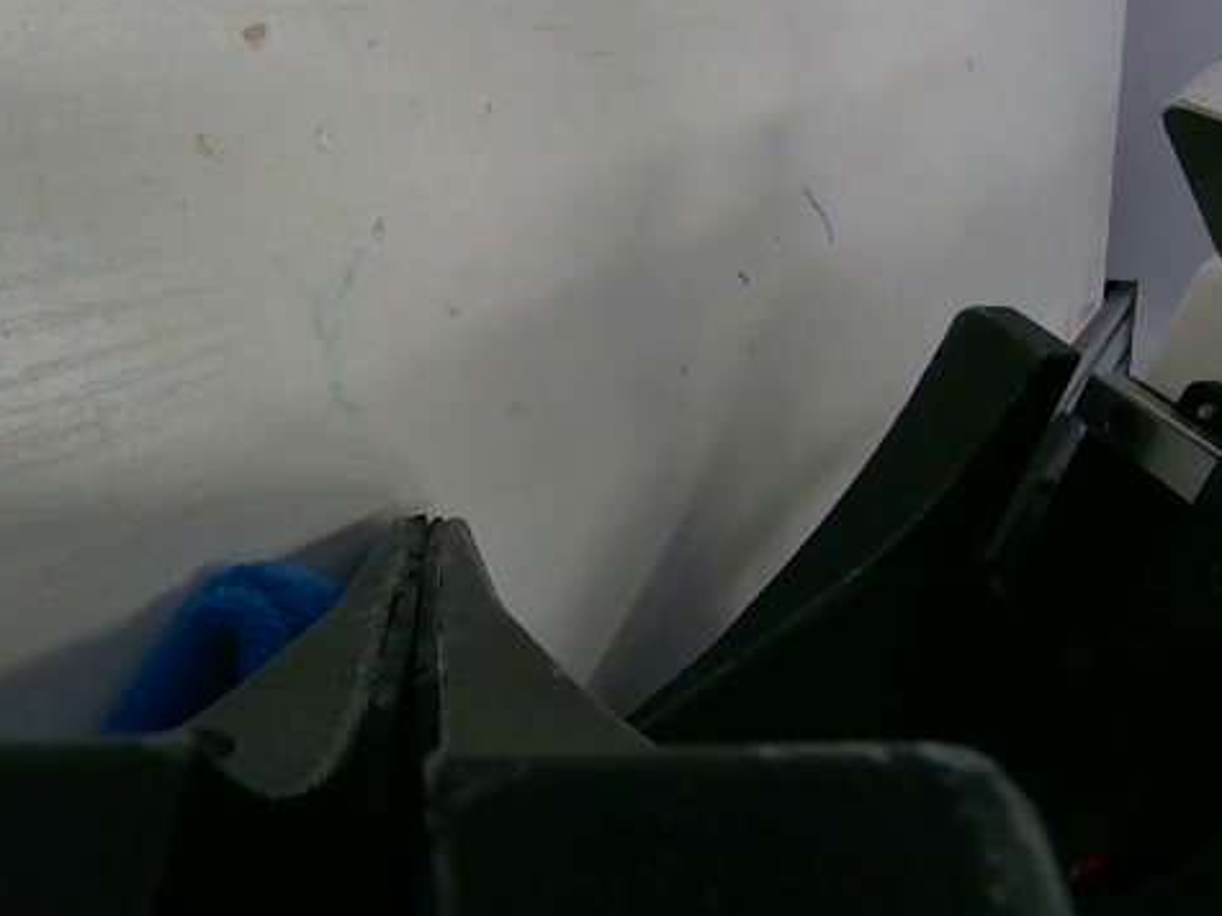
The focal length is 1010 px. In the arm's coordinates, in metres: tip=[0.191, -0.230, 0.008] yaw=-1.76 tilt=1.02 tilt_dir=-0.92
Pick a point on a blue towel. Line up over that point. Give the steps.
Blue towel: pixel (250, 611)
Spot straight below the gripper: (400, 524)
Offset right in the picture ≈ -0.032 m
Offset up in the picture ≈ -0.002 m
Picture right, in the arm's axes = (cos(yaw), sin(yaw)) = (cos(-1.76), sin(-1.76)) = (-0.188, -0.982)
Picture up, in the arm's axes = (-sin(yaw), cos(yaw)) = (0.982, -0.188)
Move = offset right × picture right + offset up × picture up = -0.032 × (-0.188, -0.982) + (-0.002) × (0.982, -0.188) = (0.004, 0.032) m
Target = tip + move = (0.191, -0.230) + (0.004, 0.032) = (0.195, -0.198) m
Length of the move = √(0.004² + 0.032²) = 0.032 m
Lined up already (within 0.02 m)? 0.032 ≥ 0.02, so no
